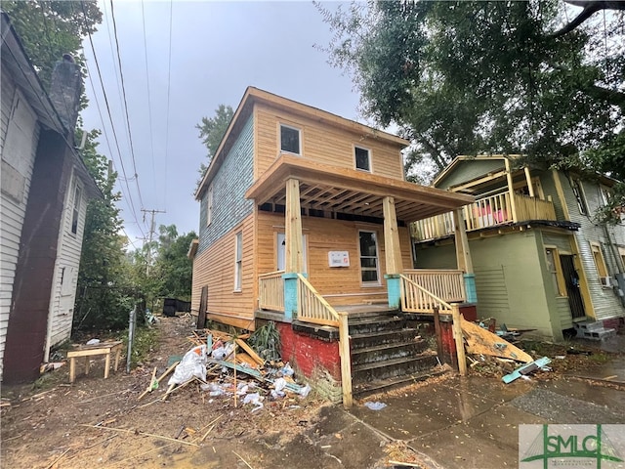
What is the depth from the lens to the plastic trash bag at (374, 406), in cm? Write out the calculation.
Opposite edges: (364, 405), (387, 405)
Real span across the view: about 33.3 cm
Span in the image = 387 - 364 = 23 px
Focal length: about 280 px
Distance from the camera = focal length * real span / span in the image = 280 * 33.3 / 23 = 405.4 cm
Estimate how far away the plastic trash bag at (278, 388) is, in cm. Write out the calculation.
Opposite edges: (279, 377), (276, 398)
Real span across the view: about 35.8 cm
Span in the image = sqrt((279 - 276)^2 + (398 - 377)^2) = 21 px
Distance from the camera = focal length * real span / span in the image = 280 * 35.8 / 21 = 477.3 cm
